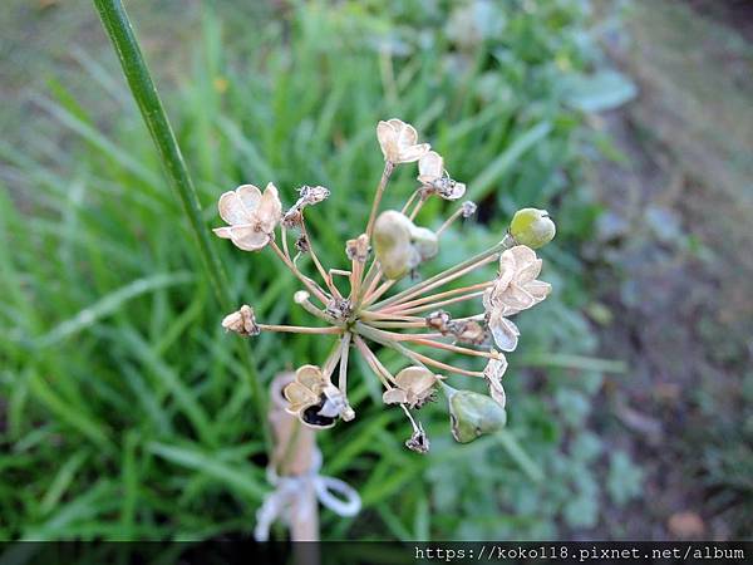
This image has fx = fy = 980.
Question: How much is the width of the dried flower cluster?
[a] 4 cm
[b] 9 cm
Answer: [a] 4 cm

